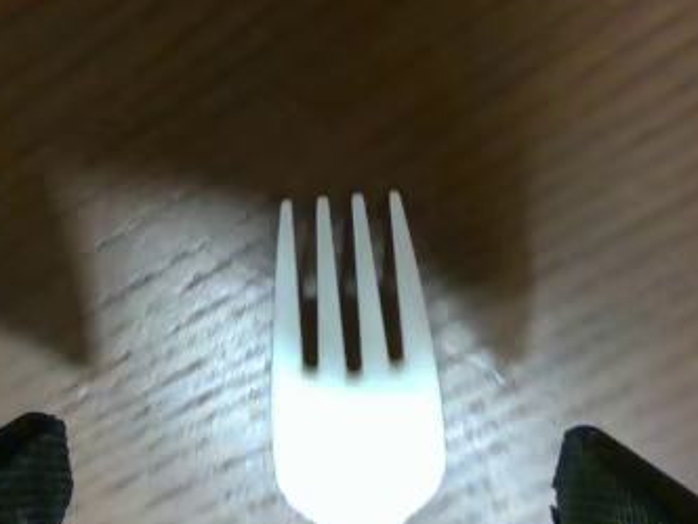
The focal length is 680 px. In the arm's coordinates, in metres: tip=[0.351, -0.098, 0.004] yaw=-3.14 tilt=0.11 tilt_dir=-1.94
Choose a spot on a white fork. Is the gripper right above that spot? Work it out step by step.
White fork: pixel (358, 419)
Going straight down, the gripper lands at: (304, 450)
Gap right in the image ≈ 0.008 m
Gap up in the image ≈ 0.006 m
Image right, in the arm's axes = (cos(yaw), sin(yaw)) = (cos(-3.14), sin(-3.14)) = (-1.000, -0.002)
Image up, in the arm's axes = (-sin(yaw), cos(yaw)) = (0.002, -1.000)
Move = gap right · image right + gap up · image up = 0.008 · (-1.000, -0.002) + 0.006 · (0.002, -1.000) = (-0.008, -0.006) m
Target = tip + move = (0.351, -0.098) + (-0.008, -0.006) = (0.343, -0.104) m
Length of the move = √((-0.008)² + (-0.006)²) = 0.010 m
Lined up (within 0.02 m)? 0.010 < 0.02, so yes
